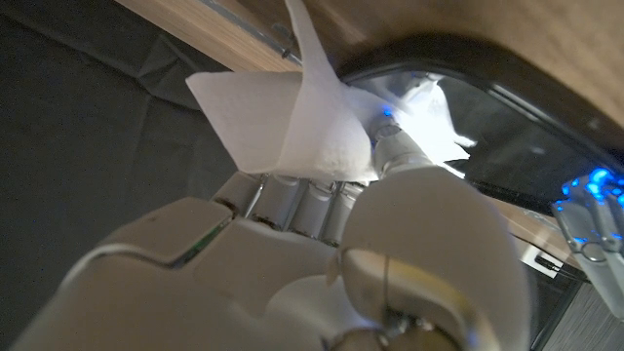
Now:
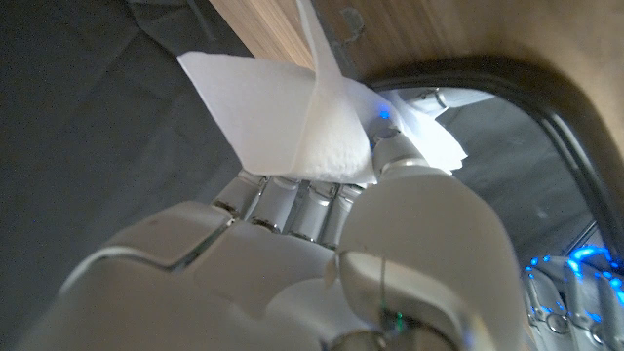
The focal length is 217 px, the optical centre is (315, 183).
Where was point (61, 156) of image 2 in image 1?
[134, 218]
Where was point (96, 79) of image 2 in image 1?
[135, 150]
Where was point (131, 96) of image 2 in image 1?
[162, 152]
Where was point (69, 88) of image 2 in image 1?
[121, 164]
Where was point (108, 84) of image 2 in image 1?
[144, 150]
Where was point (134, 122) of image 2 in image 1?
[172, 172]
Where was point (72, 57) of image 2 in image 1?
[115, 140]
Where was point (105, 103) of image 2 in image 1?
[148, 166]
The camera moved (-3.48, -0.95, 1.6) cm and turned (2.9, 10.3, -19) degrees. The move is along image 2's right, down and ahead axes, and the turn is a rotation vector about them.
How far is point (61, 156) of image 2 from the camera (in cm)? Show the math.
In image 1: (134, 218)
Lens distortion: small
With the camera's turn undone = (134, 218) rotated by (-2.9, -10.3, 19) degrees = (51, 156)
Disparity in x = 51 - 61 = -10 px
Pixels from centre = 51 - 315 = -264 px
Depth = (focal length * move right - pixels from centre * move ahead) / disparity = (217 * (-3.48) - (-264) * 1.6) / (-10) = (-755.16 - (-422.4)) / (-10) = -332.76 / (-10) = 33.3 cm
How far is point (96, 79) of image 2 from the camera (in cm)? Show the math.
In image 1: (135, 150)
Lens distortion: small, but non-square pixels can throw off triangulation
Depth ≈ 33.1 cm
